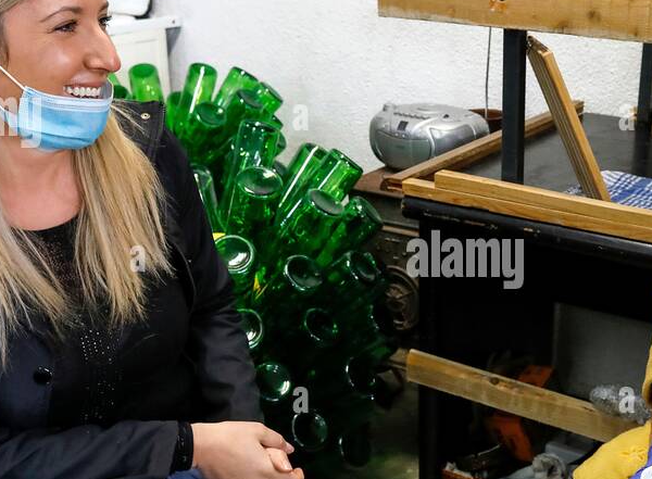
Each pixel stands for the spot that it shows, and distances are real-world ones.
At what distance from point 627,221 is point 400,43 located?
142cm

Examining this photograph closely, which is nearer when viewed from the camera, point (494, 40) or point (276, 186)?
point (276, 186)

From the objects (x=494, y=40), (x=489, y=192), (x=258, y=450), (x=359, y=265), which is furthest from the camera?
(x=494, y=40)

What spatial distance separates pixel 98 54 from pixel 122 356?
450mm

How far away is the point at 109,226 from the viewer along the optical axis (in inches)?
59.0

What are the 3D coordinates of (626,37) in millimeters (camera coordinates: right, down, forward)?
(505, -341, 1547)

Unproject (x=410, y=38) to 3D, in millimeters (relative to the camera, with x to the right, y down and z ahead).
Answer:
(262, -609, 2894)

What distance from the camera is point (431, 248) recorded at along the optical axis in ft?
6.58

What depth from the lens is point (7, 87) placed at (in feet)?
4.72

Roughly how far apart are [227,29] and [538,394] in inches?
72.8

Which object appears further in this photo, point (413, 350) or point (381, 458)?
point (381, 458)

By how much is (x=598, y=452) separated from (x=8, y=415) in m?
0.90

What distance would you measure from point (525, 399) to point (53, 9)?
119cm

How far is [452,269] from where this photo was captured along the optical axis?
2.01m

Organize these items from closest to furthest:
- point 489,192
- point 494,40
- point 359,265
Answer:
1. point 489,192
2. point 359,265
3. point 494,40

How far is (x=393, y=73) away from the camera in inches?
117

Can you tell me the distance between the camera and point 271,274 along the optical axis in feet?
6.86

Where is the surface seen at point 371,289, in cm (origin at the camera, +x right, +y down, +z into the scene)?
(11, 12, 223)

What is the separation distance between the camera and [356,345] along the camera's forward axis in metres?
2.18

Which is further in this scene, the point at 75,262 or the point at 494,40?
the point at 494,40

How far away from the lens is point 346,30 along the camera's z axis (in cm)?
303

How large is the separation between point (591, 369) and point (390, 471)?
2.06ft

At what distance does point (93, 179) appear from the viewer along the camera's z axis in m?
1.52
